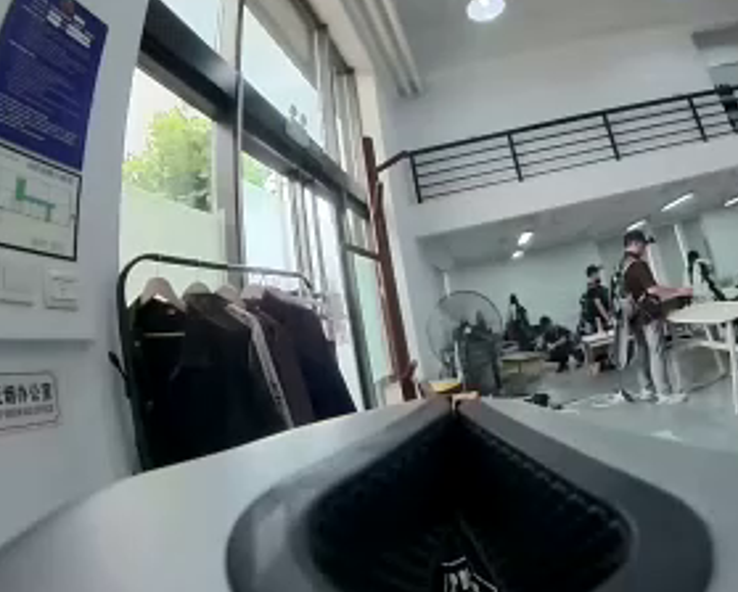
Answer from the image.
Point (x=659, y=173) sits 4.28 metres from the camera.
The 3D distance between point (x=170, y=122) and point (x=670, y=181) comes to 5.59 metres.
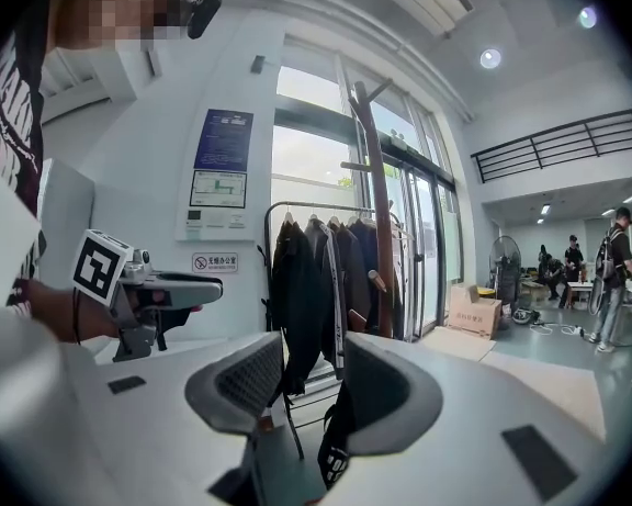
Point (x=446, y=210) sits 2.52 metres from the camera.
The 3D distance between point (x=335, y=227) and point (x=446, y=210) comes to 2.79 metres.
